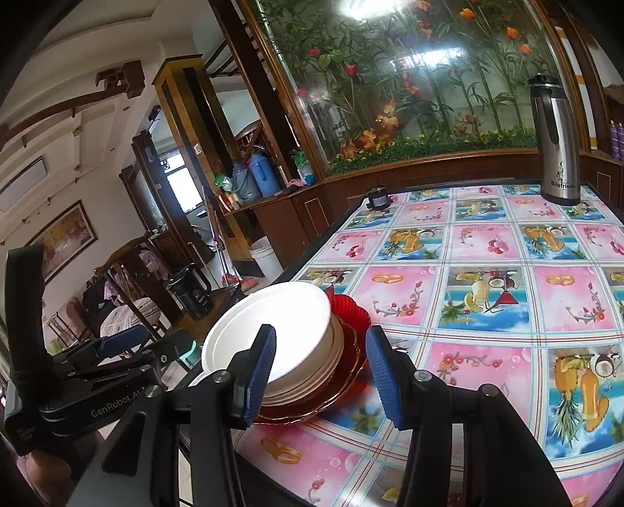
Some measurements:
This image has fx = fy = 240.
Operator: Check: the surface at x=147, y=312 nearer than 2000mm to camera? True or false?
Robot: True
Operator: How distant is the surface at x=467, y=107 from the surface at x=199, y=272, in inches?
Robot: 68.2
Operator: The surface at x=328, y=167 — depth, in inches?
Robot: 61.1
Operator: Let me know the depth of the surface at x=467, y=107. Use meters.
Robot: 0.906
